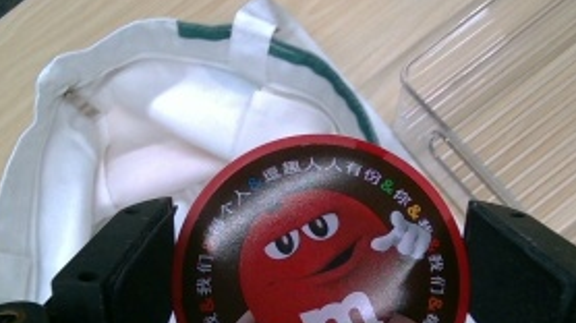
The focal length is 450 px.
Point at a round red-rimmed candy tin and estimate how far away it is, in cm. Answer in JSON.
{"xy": [322, 284], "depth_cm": 9.7}
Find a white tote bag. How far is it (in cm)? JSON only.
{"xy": [162, 100], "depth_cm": 29.0}
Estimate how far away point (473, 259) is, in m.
0.100
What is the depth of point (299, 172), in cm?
9.7
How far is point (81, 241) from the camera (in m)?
0.276
